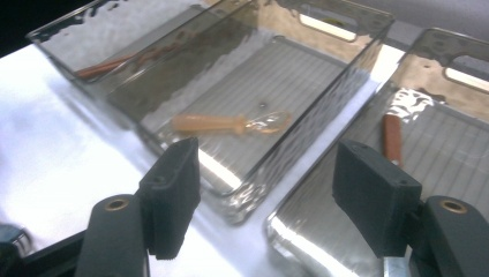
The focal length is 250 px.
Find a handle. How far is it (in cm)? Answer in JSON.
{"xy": [186, 122], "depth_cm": 28.0}
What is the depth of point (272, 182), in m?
0.226
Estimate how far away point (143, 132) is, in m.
0.201
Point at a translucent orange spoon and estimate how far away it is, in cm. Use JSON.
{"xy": [270, 124], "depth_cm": 28.6}
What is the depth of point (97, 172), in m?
0.269
